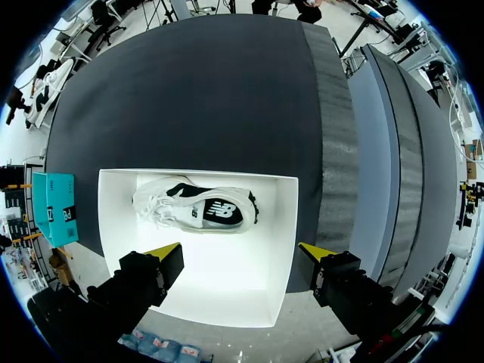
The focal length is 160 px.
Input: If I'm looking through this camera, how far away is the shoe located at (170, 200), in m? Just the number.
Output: 0.289
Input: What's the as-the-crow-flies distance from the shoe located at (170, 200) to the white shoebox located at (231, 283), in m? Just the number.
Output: 0.268
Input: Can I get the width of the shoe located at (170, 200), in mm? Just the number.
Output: 90
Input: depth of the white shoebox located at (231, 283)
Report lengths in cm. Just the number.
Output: 36.6
